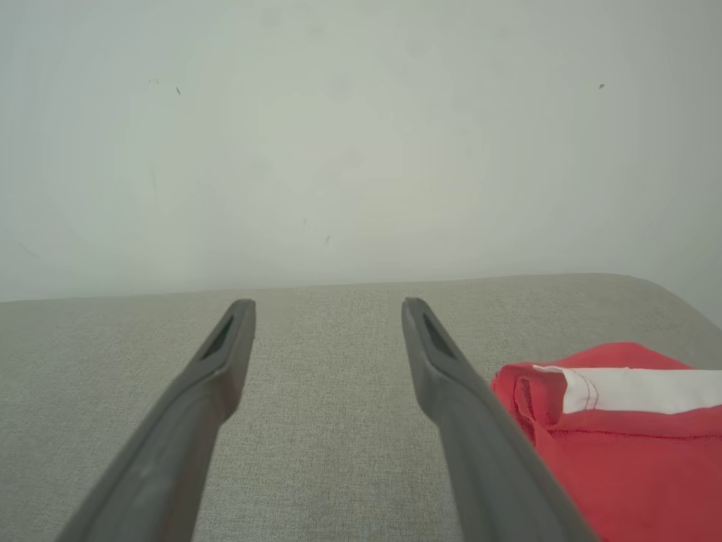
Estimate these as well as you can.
camera depth of point (222, 493) = 23.9 centimeters.
nearer item, point (378, 269) vs point (590, 403) = Point (590, 403).
farther target (point (61, 300), point (547, 225)) = Point (547, 225).
straight-line distance point (61, 300) to point (58, 344) = 12.5 centimeters.
